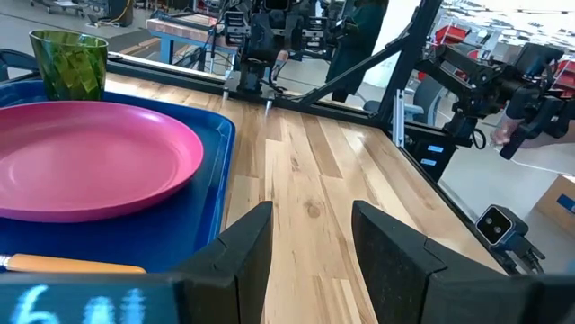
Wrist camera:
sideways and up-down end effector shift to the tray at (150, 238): left by 0.147 meters; down by 0.109 meters
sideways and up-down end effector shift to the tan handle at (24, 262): left by 0.213 meters; down by 0.090 meters
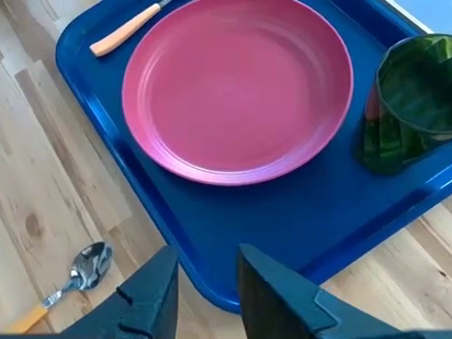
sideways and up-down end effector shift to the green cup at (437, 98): right by 0.227 meters; up by 0.029 meters
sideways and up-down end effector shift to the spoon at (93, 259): left by 0.104 meters; down by 0.145 meters
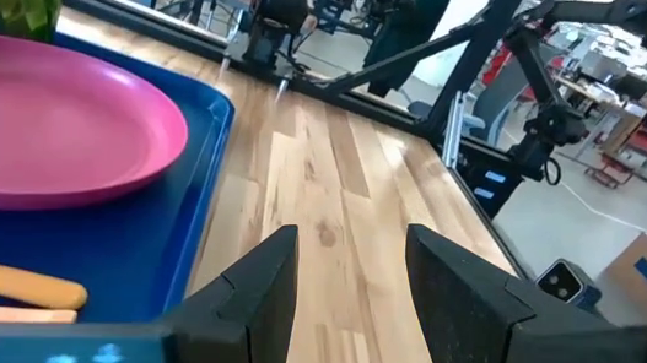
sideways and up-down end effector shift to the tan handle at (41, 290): left by 0.170 meters; down by 0.083 meters
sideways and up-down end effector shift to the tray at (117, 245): left by 0.156 meters; down by 0.088 meters
